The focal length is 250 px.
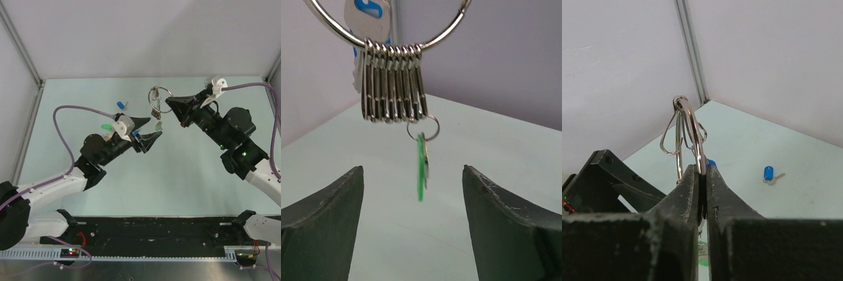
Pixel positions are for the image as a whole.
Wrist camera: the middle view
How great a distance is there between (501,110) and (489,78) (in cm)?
10.6

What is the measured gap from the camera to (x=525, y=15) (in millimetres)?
611

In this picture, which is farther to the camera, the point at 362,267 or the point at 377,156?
the point at 377,156

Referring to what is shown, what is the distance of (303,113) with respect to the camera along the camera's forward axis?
0.644m

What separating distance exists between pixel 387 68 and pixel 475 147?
0.512 metres

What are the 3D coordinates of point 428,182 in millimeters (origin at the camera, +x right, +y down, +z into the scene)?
(15, 87, 517)

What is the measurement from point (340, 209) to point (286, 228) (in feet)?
0.132

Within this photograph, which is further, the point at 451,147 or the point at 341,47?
the point at 341,47

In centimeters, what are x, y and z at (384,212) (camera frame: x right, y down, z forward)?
(-6.8, 13.3, 46.0)

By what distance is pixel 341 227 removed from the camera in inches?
4.04

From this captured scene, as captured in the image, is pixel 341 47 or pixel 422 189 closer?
pixel 422 189

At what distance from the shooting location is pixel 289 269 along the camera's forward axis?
6.2 centimetres

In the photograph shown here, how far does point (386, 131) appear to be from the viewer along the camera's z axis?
663 millimetres

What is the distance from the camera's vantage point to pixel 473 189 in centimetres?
12.3

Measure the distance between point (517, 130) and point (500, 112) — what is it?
0.138 metres

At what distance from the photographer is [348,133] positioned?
656 millimetres

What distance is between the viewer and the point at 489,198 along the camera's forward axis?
0.318 ft
